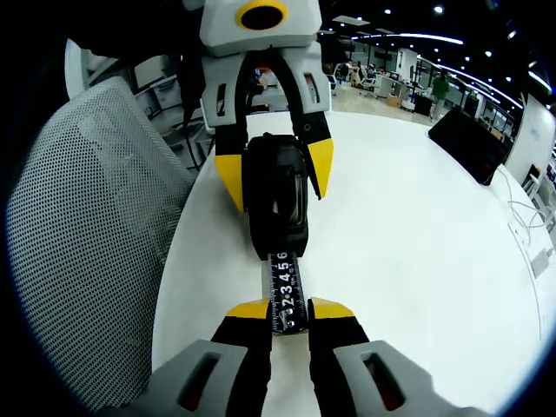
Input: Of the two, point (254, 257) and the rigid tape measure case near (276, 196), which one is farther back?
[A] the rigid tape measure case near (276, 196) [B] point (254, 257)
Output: B
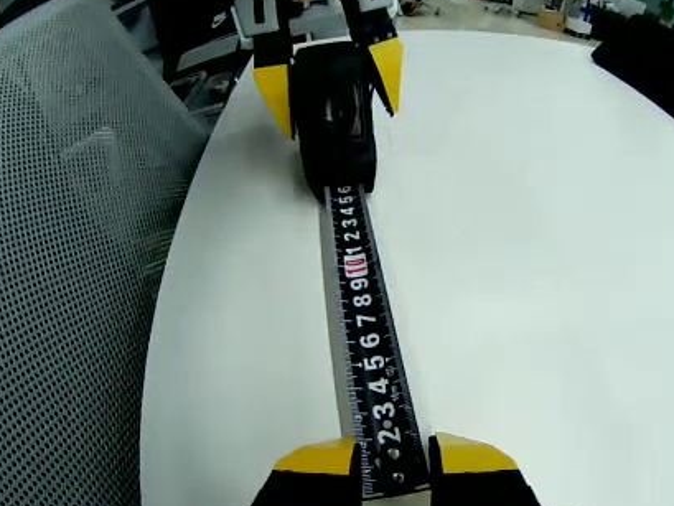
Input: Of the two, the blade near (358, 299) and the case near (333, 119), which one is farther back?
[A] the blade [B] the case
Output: B
